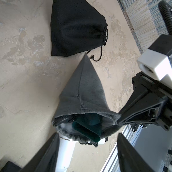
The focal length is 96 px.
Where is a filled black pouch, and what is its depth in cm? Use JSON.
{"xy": [75, 29], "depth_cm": 29.6}
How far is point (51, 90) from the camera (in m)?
0.318
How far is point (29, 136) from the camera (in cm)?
27.9
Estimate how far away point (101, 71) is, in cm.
43.4
